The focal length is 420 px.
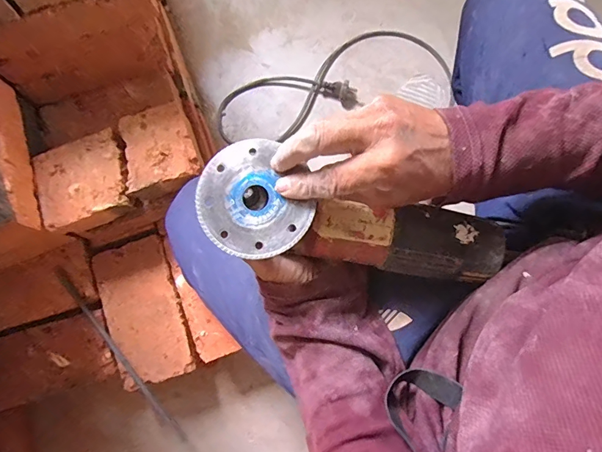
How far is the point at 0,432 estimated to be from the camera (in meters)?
0.60

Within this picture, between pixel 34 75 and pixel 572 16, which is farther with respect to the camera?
pixel 34 75

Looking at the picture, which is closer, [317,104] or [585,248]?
[585,248]

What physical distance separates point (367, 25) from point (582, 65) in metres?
0.42

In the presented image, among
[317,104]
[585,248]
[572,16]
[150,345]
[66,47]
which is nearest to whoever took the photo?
[585,248]

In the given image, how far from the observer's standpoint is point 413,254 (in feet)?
1.14

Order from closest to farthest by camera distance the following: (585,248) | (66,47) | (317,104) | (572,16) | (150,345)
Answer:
(585,248)
(572,16)
(66,47)
(150,345)
(317,104)

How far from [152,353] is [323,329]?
0.33 m

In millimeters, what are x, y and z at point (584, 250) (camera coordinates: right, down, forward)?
(223, 19, 326)

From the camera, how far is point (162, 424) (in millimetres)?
650

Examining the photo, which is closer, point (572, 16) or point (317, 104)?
point (572, 16)

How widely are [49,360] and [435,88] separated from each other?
73.5 cm

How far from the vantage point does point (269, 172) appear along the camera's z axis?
31.4cm

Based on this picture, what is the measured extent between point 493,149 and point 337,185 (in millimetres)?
112

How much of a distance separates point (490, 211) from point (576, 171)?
128 millimetres

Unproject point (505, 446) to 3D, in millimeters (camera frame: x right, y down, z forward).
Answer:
(105, 113, 213)

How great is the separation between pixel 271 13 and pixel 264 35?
0.146 ft

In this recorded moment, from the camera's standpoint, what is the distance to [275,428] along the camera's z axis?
0.64 m

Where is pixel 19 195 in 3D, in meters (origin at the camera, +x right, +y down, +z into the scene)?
(-0.321, -0.035, 0.473)

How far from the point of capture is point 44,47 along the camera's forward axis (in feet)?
1.54

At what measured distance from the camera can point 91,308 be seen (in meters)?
0.58

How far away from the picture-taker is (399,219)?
34.9 centimetres

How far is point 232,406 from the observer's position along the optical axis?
648mm
